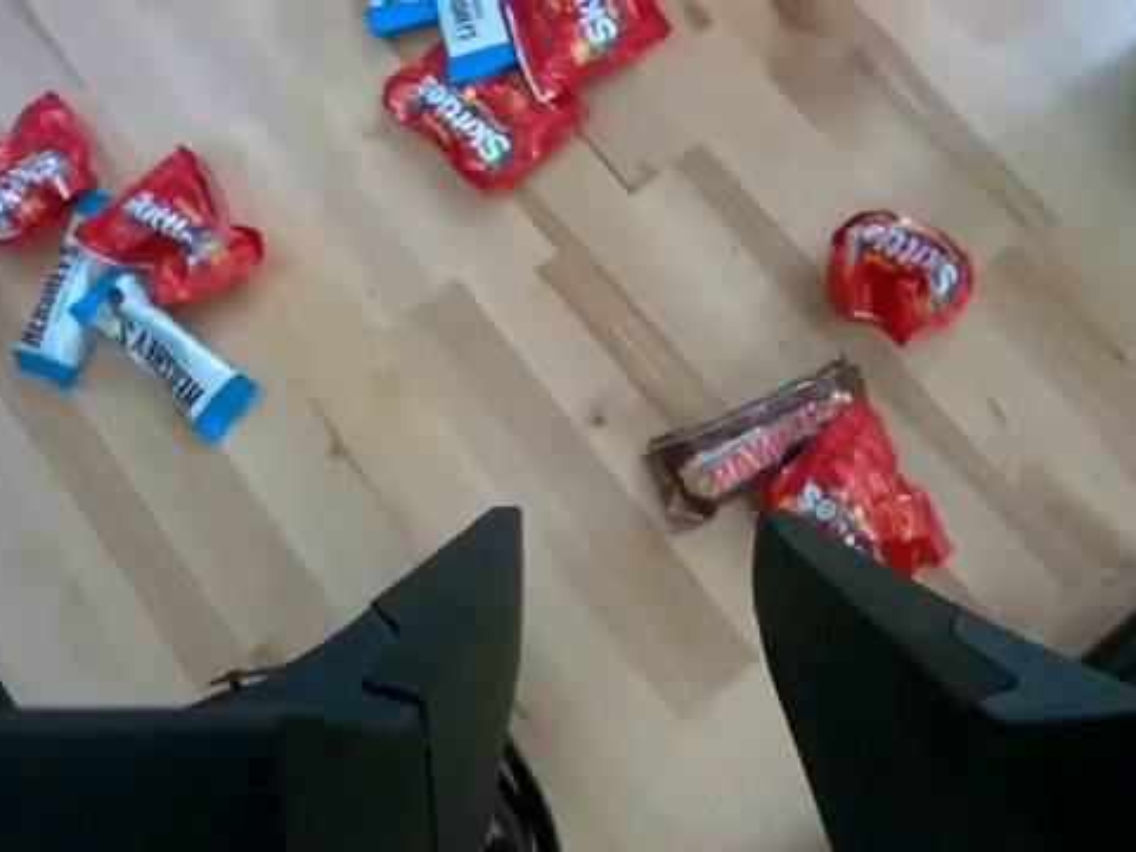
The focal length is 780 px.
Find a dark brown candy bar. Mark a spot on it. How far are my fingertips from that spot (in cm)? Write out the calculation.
Where the fingertips would meet: pixel (659, 550), depth ≈ 10.9 cm
Dark brown candy bar: pixel (713, 460), depth ≈ 32.2 cm
Forward = object depth − fingertip depth = 32.2 − 10.9 = 21.3 cm
Right of the fingertips ≈ 4.3 cm
Down from the fingertips ≈ -0.1 cm
Straight-line distance = √(forward² + right² + down²) = √(21.3² + 4.3² + (-0.1)²) = 21.7 cm
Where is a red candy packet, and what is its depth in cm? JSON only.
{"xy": [39, 173], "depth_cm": 36.3}
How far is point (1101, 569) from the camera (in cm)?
32.7
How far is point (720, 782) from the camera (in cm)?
32.3
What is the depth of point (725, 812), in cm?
32.1
